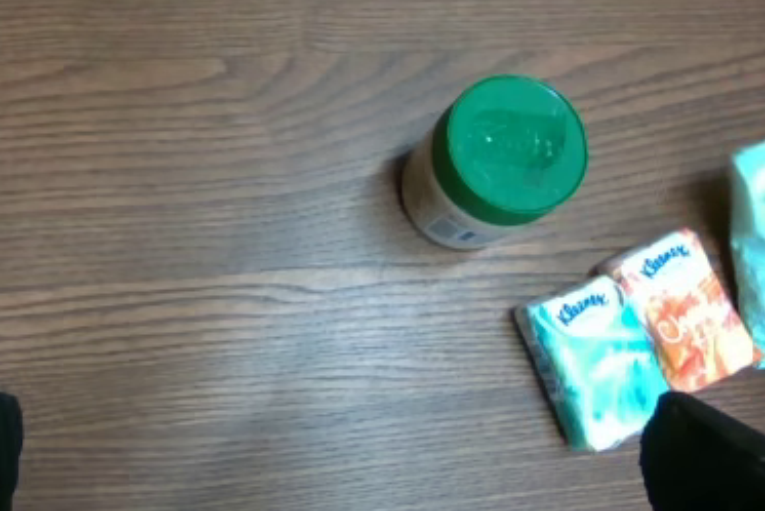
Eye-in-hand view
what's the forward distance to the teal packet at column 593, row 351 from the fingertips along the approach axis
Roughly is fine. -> 0.19 metres
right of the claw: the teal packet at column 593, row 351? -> Yes
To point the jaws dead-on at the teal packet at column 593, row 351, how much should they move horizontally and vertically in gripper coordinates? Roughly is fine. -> Right: 0.13 metres, then down: 0.15 metres
